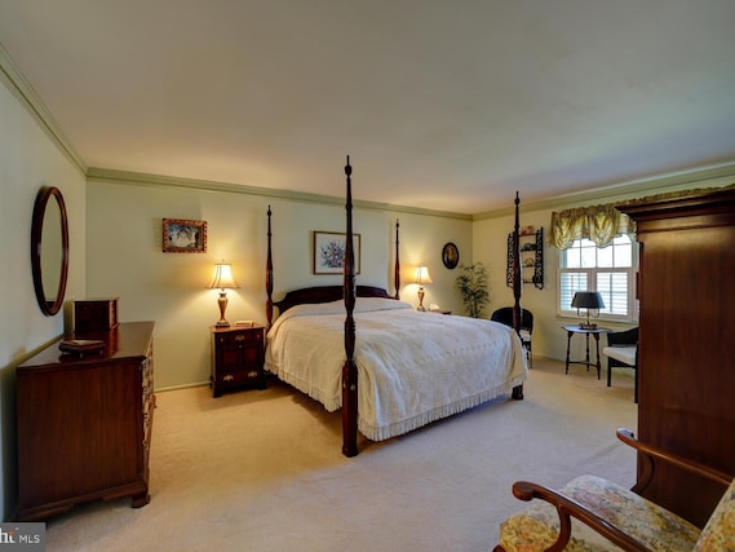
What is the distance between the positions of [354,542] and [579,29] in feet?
8.88

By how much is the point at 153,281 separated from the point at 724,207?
4585mm

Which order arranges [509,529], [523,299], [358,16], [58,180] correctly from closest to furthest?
[509,529] < [358,16] < [58,180] < [523,299]

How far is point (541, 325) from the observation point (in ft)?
18.4

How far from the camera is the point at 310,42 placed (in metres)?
1.77

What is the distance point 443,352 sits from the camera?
3.21 metres

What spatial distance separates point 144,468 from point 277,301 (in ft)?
8.86

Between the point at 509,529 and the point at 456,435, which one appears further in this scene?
the point at 456,435

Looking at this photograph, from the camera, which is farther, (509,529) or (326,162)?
(326,162)

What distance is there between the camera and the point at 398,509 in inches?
81.5

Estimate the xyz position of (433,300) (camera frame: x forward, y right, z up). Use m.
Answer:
(6.33, 1.15, -0.43)

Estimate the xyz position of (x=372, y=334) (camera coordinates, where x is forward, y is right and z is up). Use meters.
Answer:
(3.28, 0.05, -0.53)

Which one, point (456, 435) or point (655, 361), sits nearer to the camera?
point (655, 361)

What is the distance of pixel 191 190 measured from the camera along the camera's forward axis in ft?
13.9

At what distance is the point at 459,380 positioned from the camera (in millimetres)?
3244

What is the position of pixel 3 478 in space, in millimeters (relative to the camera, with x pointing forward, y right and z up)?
(1828, -1837, -1023)

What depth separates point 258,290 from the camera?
4648mm

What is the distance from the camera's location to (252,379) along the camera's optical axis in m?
4.11

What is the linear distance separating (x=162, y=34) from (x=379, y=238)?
13.7 ft

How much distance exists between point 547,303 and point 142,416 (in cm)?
534

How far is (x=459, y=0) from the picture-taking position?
58.8 inches

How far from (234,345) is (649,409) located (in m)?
3.67

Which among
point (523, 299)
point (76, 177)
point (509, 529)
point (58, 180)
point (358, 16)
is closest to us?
point (509, 529)
